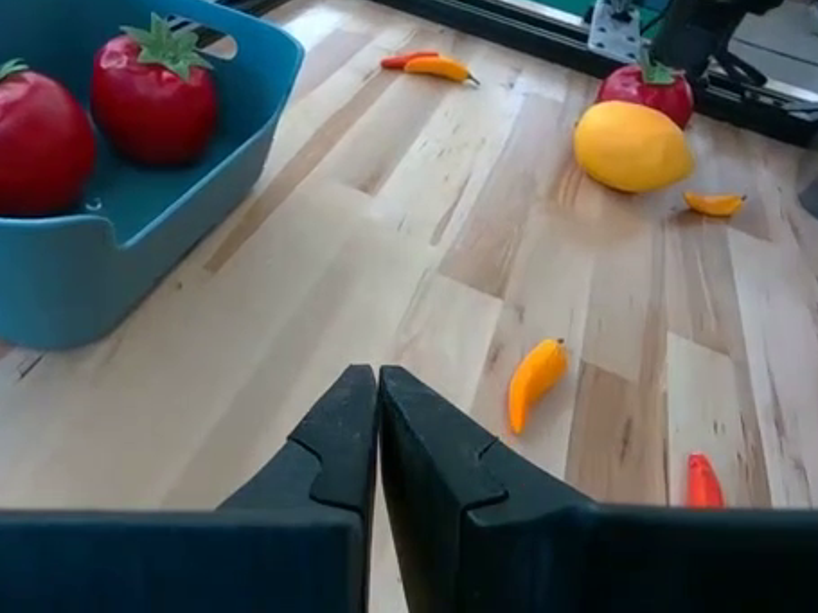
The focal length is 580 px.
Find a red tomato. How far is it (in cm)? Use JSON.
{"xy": [9, 139], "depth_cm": 23.8}
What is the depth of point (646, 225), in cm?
39.0
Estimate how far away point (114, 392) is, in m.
0.23
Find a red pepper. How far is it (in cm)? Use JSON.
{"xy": [392, 63], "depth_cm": 49.5}
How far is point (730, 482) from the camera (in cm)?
25.0
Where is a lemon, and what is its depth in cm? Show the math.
Pixel: (633, 153)
Opposite edges: (633, 105), (633, 191)
Size in the image = 191 − 105 = 86 px
Physical size ≈ 5.8 cm
Depth = focal length × physical size / size in the image = 580 × 5.8 / 86 = 39.1 cm
